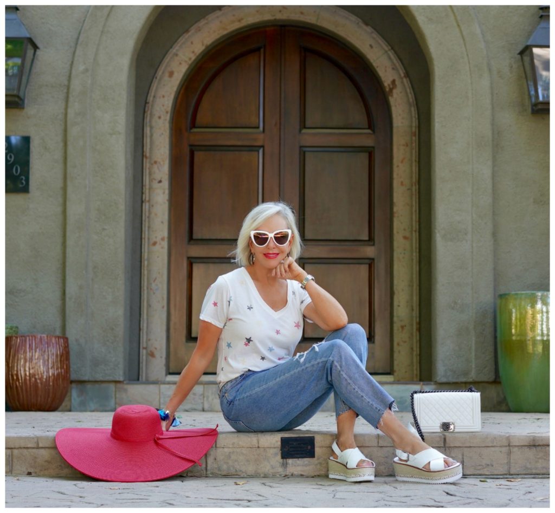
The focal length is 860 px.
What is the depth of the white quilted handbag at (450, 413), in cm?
394.3
